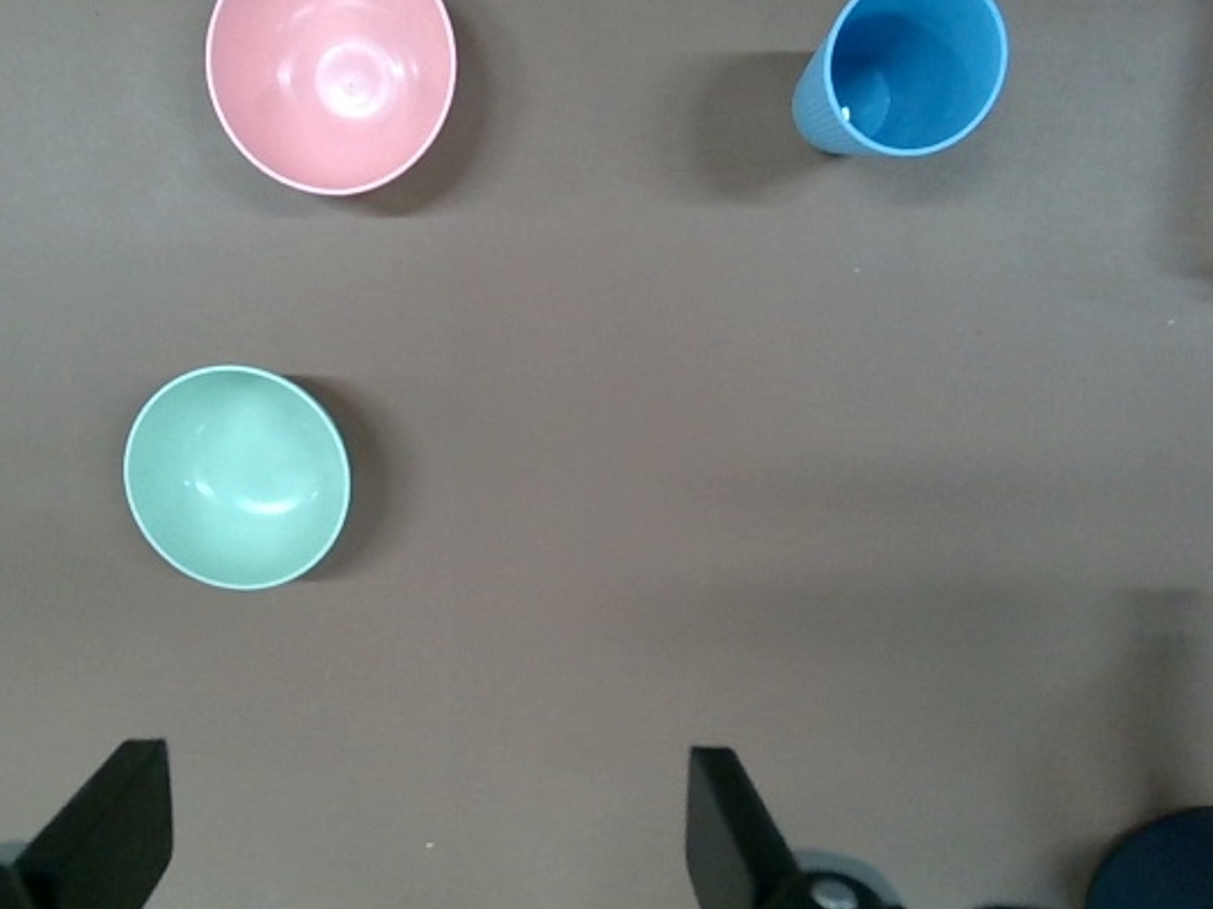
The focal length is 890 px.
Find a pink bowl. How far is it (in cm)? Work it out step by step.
Location: (330, 44)
Edges: (207, 60), (454, 60)
Size in the image = 454 − 207 = 247 px
True size ≈ 13.5 cm
Depth = focal length × true size / size in the image = 890 × 13.5 / 247 = 48.6 cm
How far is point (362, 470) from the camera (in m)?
0.570
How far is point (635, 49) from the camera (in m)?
0.512
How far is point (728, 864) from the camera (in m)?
0.121
